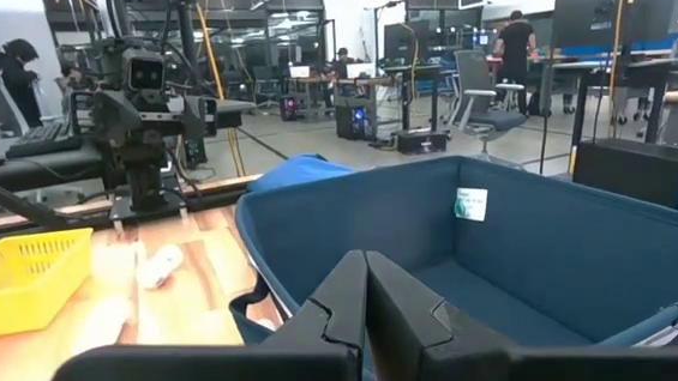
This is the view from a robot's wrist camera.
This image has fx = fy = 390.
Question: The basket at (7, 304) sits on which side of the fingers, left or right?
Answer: Left.

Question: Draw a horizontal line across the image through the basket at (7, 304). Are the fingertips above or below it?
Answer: Above.

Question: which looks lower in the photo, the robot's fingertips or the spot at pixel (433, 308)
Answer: The spot at pixel (433, 308).

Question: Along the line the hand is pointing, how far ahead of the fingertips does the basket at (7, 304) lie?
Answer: About 8.7 in.

